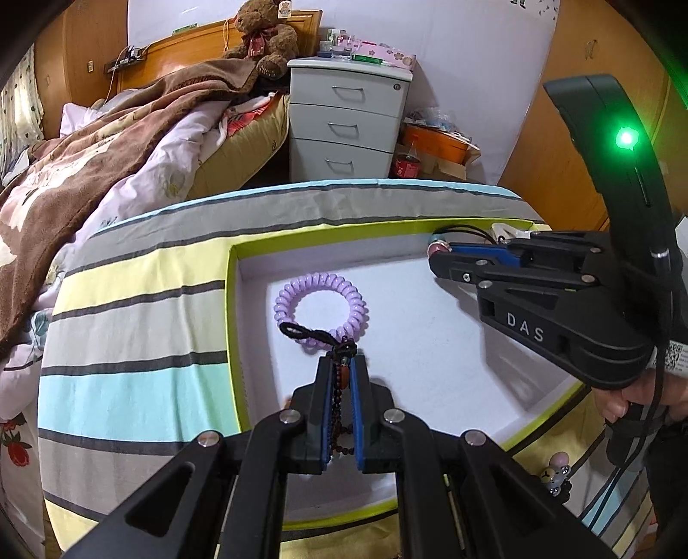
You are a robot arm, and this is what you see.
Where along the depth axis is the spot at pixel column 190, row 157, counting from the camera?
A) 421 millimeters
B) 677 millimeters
A
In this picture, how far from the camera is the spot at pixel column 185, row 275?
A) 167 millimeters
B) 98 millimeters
A
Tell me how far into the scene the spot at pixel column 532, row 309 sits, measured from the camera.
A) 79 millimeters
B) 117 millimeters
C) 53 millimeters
A
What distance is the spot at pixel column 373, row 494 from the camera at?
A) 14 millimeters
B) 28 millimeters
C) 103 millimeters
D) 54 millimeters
C
